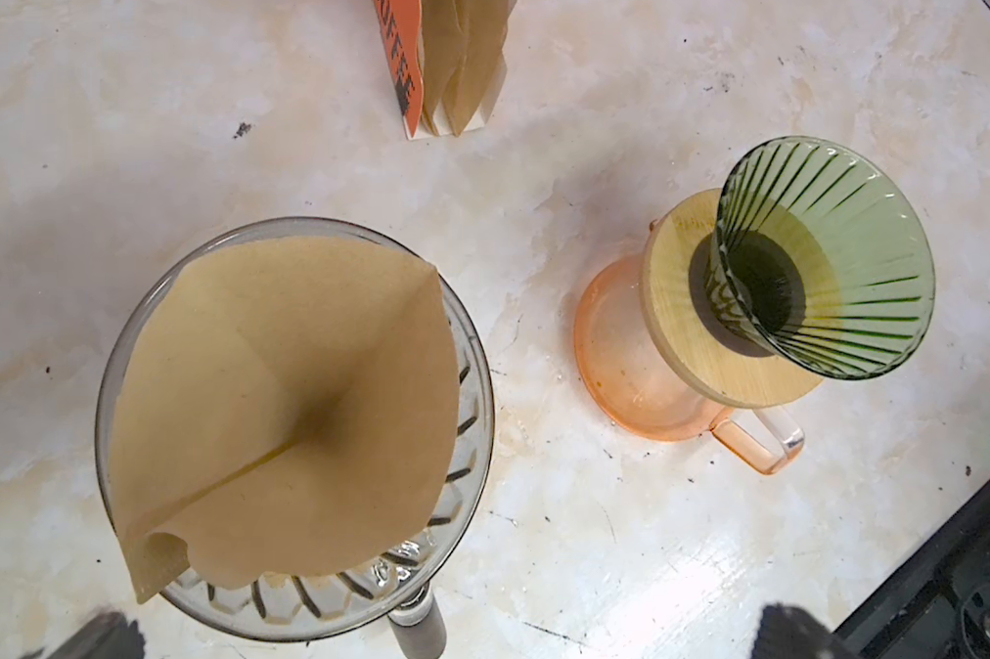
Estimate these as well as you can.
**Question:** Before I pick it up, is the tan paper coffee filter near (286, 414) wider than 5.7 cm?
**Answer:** Yes.

